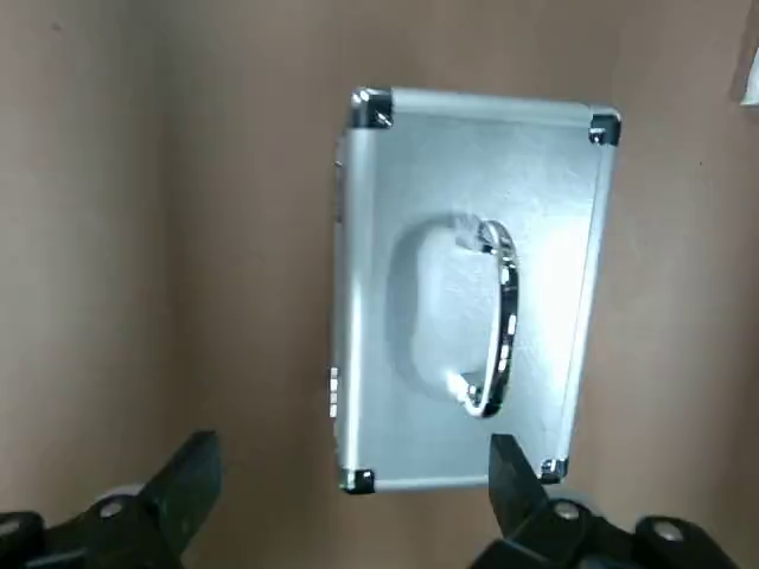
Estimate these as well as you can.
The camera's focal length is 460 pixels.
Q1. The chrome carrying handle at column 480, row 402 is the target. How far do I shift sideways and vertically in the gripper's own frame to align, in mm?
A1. right 60 mm, down 21 mm

